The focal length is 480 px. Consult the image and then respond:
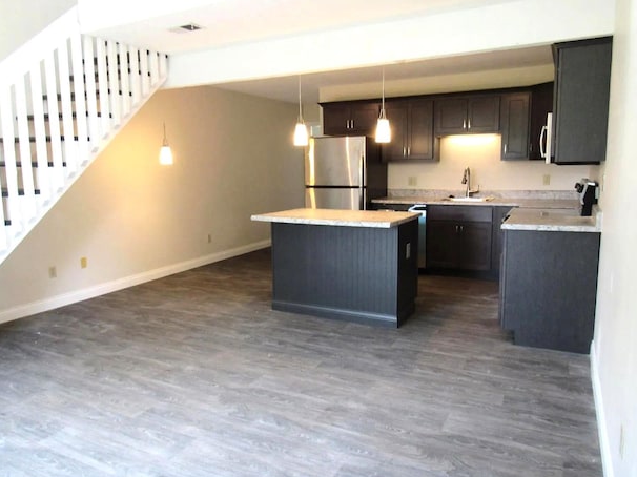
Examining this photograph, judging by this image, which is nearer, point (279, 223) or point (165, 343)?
point (165, 343)

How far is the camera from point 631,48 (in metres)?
2.14

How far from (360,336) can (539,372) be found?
1.32 m

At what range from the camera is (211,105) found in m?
6.67

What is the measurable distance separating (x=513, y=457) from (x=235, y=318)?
2.68m

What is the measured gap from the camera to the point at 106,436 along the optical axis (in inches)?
96.3

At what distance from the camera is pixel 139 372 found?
10.5ft

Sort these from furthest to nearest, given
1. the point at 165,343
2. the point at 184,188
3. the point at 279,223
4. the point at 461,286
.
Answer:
the point at 184,188, the point at 461,286, the point at 279,223, the point at 165,343

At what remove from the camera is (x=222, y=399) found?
111 inches

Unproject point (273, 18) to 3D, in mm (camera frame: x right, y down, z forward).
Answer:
(-324, -1596, 3473)

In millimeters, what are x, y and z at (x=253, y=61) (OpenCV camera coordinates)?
(-560, -1534, 4153)

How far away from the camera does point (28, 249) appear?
4.49m

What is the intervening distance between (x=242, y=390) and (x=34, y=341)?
6.49 feet

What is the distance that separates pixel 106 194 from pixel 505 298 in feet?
13.7

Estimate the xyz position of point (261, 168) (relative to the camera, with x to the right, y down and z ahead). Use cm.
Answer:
(-93, -113, 779)

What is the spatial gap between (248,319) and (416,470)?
94.7 inches

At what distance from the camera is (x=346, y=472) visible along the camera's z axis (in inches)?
84.2

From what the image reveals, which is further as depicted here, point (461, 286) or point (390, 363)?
point (461, 286)

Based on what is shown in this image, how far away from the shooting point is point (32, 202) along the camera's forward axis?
136 inches

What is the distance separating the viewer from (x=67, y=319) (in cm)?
436

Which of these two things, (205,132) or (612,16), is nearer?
(612,16)

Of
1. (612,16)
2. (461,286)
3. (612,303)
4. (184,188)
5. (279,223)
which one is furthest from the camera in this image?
(184,188)

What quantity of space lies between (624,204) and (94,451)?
105 inches
